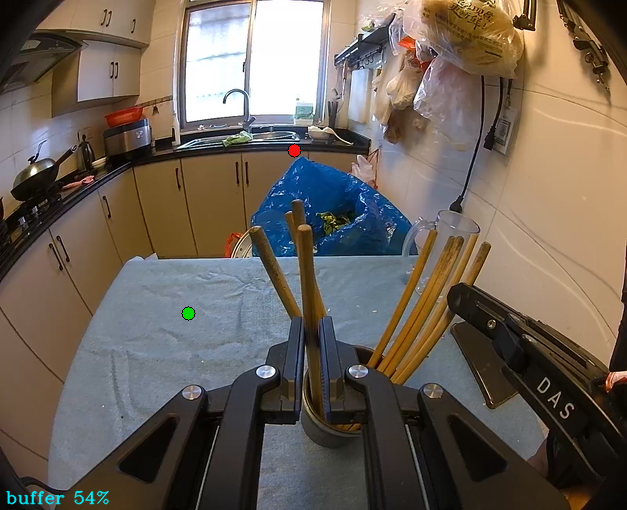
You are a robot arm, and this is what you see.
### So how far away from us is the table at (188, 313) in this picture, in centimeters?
The depth is 33.7 cm.

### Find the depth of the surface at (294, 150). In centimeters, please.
That's 122.8 cm.

